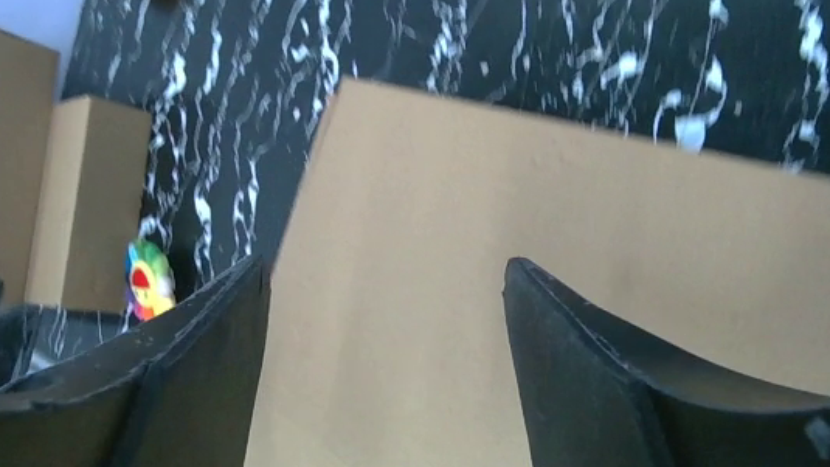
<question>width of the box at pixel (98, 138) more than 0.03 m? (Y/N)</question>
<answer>Y.</answer>
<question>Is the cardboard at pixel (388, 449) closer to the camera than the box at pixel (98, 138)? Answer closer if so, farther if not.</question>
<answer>Closer.</answer>
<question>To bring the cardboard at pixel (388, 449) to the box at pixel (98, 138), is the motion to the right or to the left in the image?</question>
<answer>Left.</answer>
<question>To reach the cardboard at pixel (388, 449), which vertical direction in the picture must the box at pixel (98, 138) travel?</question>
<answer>Down.</answer>
